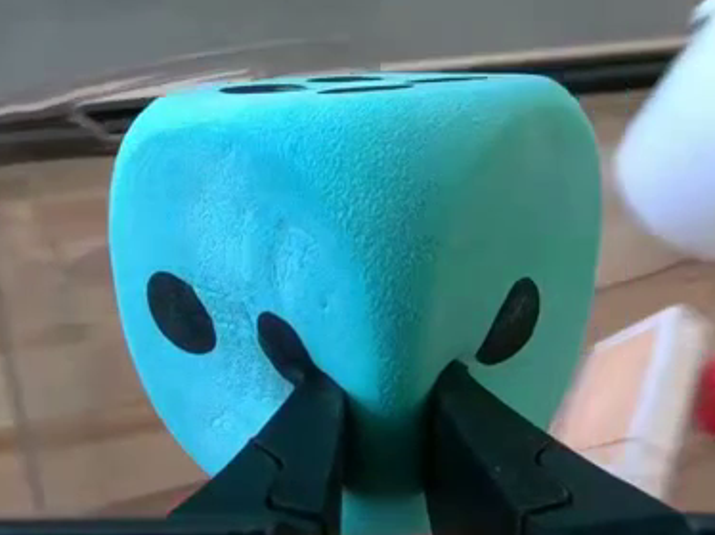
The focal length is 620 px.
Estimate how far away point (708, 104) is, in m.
0.31
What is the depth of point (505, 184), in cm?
9.0
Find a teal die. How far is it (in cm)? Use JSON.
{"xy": [360, 205], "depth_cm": 8.1}
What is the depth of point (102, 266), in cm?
32.0
